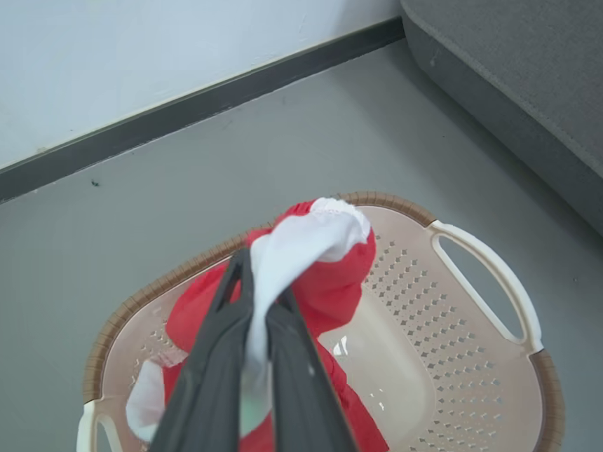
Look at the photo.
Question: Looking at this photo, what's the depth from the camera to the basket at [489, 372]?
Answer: 27.0 cm.

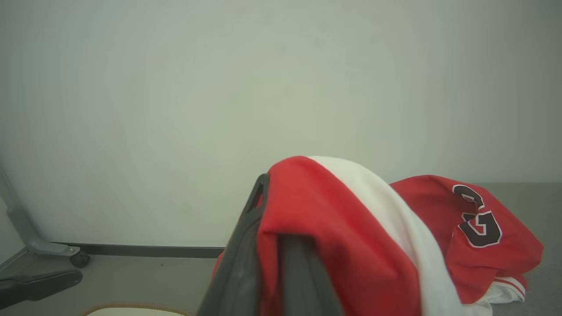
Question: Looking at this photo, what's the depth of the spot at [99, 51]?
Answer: 51.4 cm.

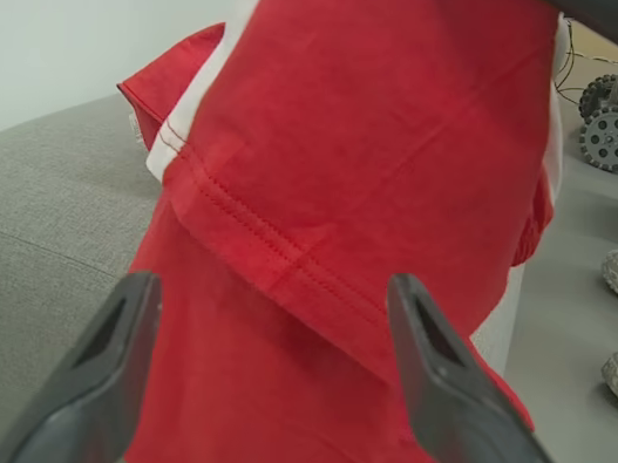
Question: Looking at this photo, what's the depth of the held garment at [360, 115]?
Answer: 18.6 cm.

